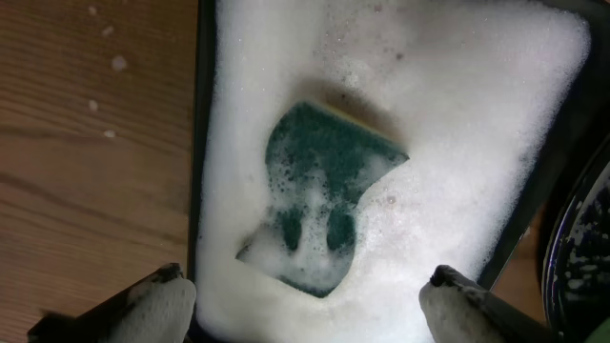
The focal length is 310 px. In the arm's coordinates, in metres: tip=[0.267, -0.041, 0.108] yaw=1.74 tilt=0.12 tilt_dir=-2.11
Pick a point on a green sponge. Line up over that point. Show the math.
Green sponge: pixel (324, 191)
Spot straight below the gripper: (321, 170)
Offset right in the picture ≈ 0.003 m
Offset up in the picture ≈ -0.013 m
Picture right, in the arm's axes = (cos(yaw), sin(yaw)) = (cos(1.74), sin(1.74)) = (-0.168, 0.986)
Picture up, in the arm's axes = (-sin(yaw), cos(yaw)) = (-0.986, -0.168)
Move = offset right * picture right + offset up * picture up = 0.003 * (-0.168, 0.986) + (-0.013) * (-0.986, -0.168) = (0.012, 0.005) m
New position = tip + move = (0.267, -0.041) + (0.012, 0.005) = (0.279, -0.036) m
Length of the move = sqrt(0.012^2 + 0.005^2) = 0.013 m
Lined up before moving (within 0.02 m)? 0.013 < 0.02, so yes
